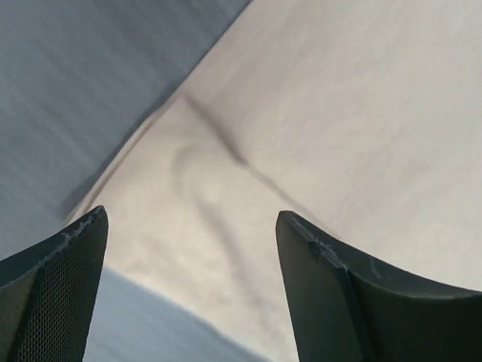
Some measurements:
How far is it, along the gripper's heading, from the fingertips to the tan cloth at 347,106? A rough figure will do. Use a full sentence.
Depth-wise, along the approach, the tan cloth at 347,106 lies in front of the fingers by 12 cm.
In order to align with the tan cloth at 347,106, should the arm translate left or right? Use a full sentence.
Aligning the TCP with the tan cloth at 347,106 requires a shift to the right.
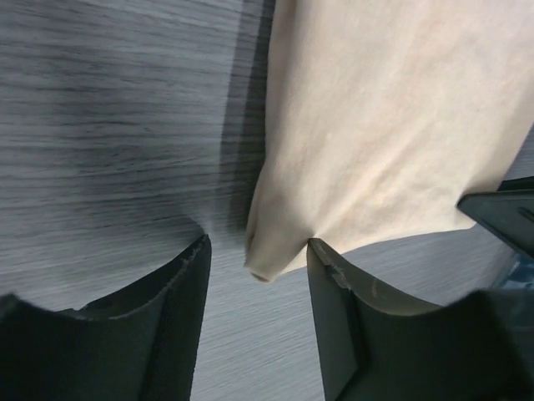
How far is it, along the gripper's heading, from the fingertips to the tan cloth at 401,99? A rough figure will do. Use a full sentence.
Depth-wise, along the approach, the tan cloth at 401,99 lies in front of the fingers by 5 cm.
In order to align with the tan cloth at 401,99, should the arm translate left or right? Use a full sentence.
Aligning the TCP with the tan cloth at 401,99 requires a shift to the right.
